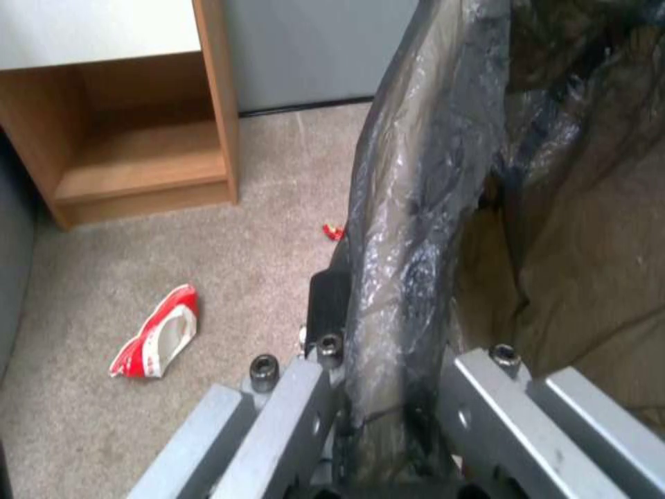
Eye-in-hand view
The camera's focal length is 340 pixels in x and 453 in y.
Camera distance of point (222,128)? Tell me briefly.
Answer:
I'd estimate 72.8 cm.
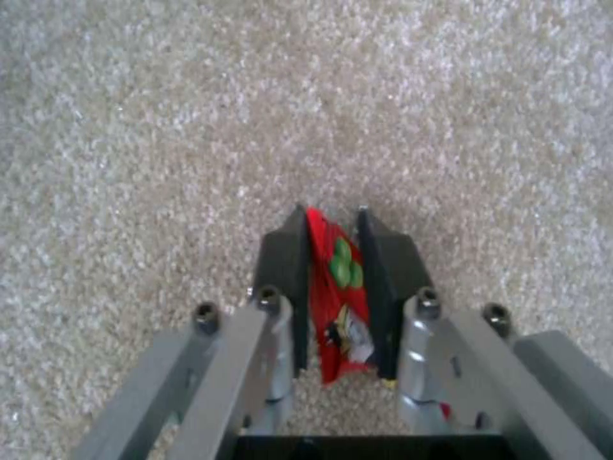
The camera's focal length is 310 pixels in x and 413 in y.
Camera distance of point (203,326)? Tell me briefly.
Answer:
I'd estimate 7.6 cm.
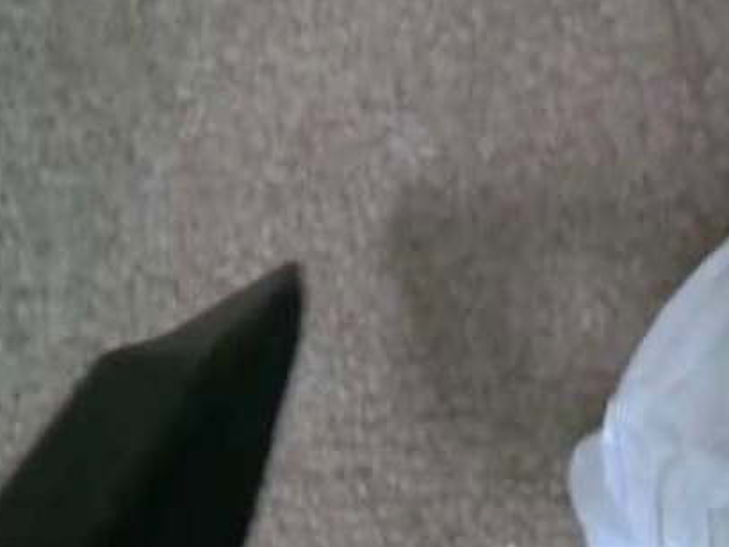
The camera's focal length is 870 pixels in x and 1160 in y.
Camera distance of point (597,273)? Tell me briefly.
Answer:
I'd estimate 14.3 cm.
